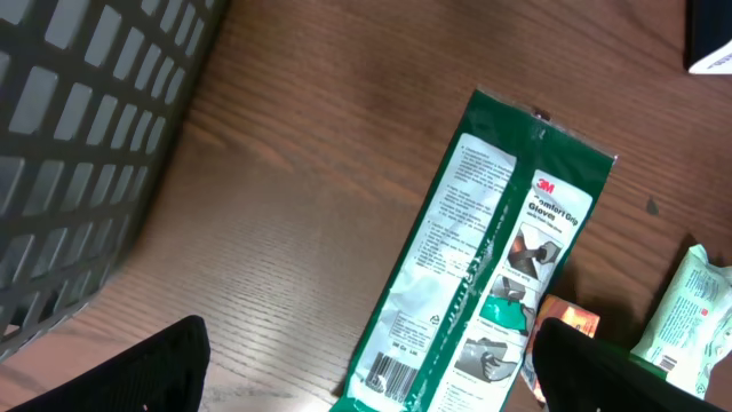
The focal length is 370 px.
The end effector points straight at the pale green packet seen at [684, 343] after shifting 27 cm right and 17 cm down.
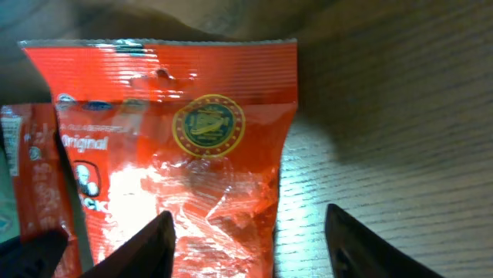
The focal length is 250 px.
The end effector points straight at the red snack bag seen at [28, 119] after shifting 12 cm left and 2 cm up.
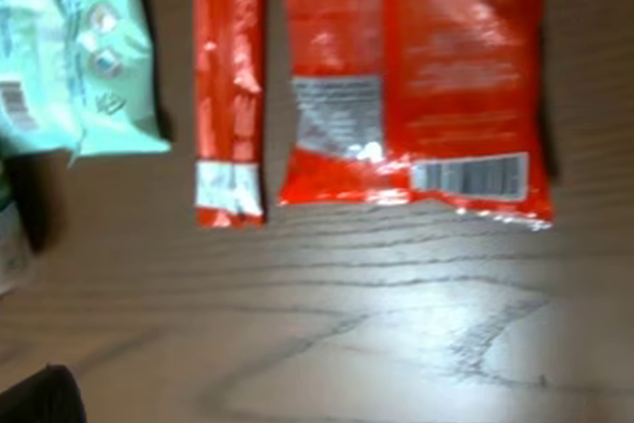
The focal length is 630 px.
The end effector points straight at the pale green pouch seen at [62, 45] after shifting 14 cm left and 1 cm up.
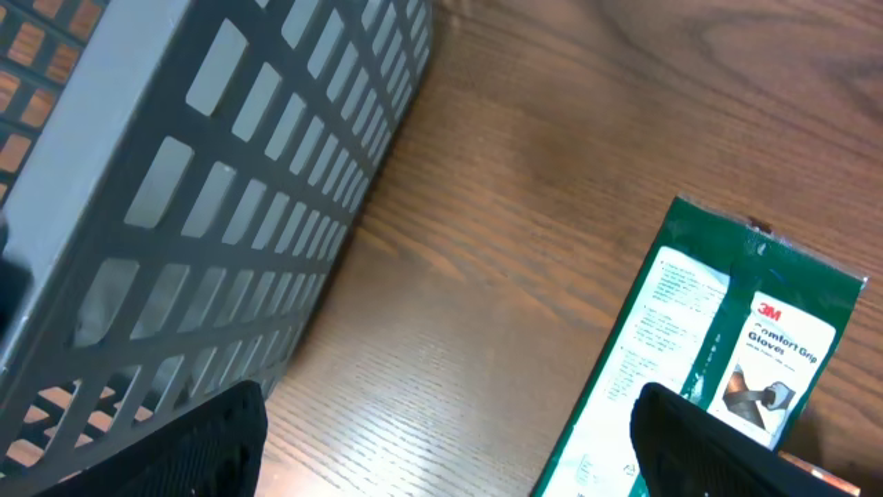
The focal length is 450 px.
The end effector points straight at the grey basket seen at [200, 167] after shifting 7 cm left and 4 cm up.
